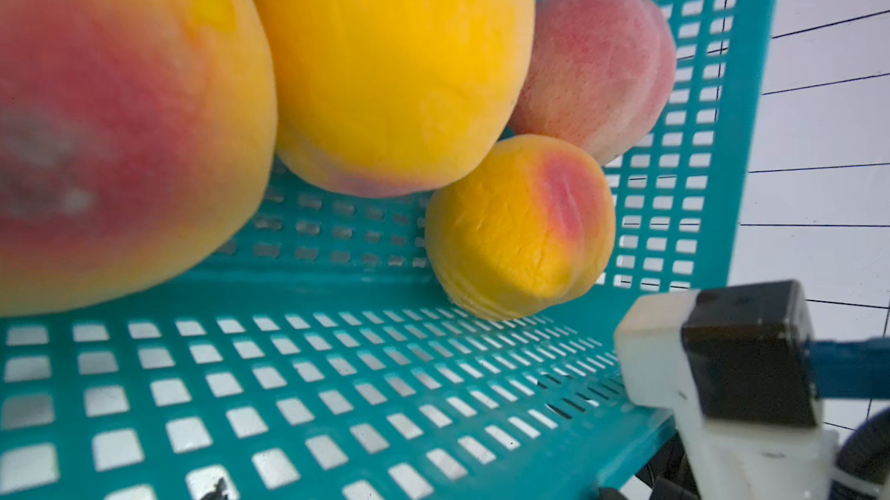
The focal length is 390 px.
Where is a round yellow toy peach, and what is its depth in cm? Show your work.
Pixel: (521, 224)
Edges: (430, 261), (609, 191)
Size in pixels = √((609 - 430)² + (261 - 191)²) = 192 px
Real size ≈ 7.1 cm
Distance from the camera = focal length × real size / size in pixels = 390 × 7.1 / 192 = 14.4 cm
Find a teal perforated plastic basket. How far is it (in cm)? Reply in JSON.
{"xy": [117, 443], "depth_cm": 7.1}
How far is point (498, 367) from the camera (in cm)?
13.9
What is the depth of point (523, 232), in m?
0.14
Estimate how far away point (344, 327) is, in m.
0.13
